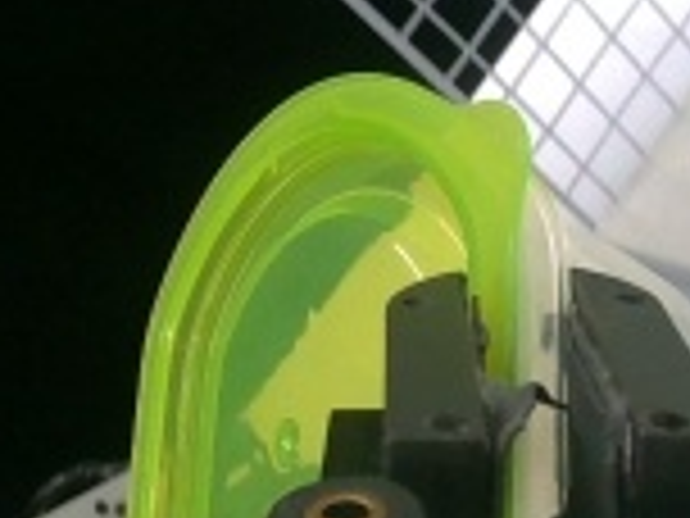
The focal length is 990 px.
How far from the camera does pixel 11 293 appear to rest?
1187mm

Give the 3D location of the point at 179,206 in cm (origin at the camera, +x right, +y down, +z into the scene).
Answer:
(-19.9, -6.3, 123.6)

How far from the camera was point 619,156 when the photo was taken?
1.518 ft

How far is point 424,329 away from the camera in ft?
0.325

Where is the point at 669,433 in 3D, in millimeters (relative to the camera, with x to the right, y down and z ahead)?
(25, 13, 74)

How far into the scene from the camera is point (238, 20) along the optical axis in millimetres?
1218

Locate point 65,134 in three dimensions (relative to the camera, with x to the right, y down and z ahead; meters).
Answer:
(-0.317, -0.142, 1.172)

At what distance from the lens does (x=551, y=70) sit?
1.825 ft

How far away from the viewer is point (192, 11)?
1196mm

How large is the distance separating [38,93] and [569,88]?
781 mm

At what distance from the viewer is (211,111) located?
122.7 cm

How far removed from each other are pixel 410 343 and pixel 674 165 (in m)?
0.348

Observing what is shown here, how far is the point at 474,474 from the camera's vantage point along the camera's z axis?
0.253 feet

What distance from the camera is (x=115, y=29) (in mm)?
1168
